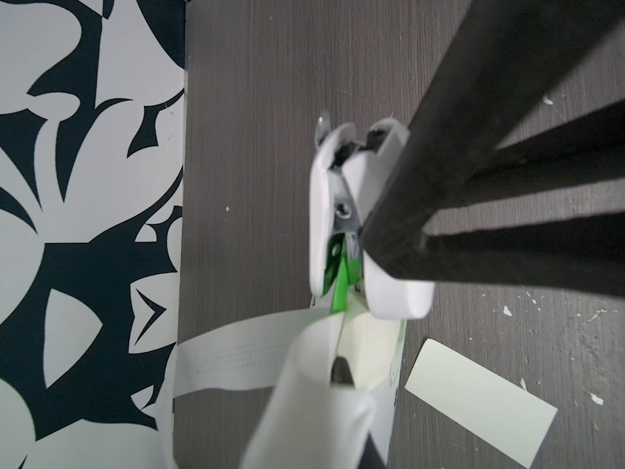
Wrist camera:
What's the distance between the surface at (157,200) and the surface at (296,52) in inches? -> 13.3
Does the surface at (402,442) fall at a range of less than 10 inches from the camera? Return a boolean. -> false
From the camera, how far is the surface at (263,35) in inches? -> 17.3
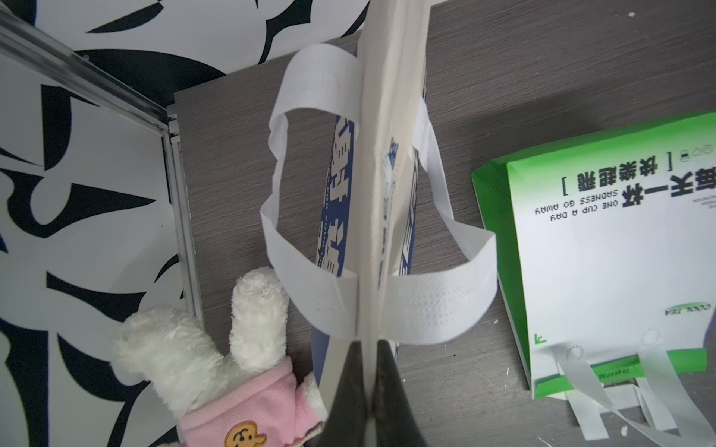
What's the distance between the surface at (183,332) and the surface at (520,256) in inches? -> 14.2
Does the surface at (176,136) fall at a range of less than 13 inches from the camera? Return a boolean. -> false
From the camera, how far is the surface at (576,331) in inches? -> 10.7
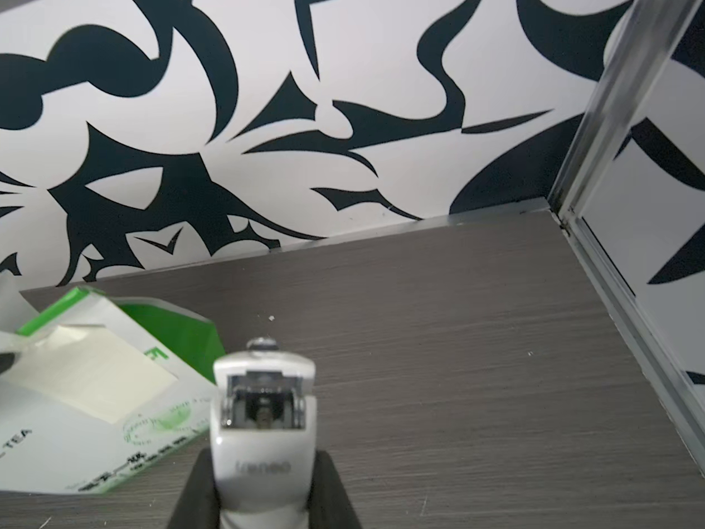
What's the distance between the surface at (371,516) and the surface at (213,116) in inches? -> 17.2
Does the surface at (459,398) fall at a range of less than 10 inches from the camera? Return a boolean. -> false
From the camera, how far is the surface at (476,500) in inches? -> 15.5
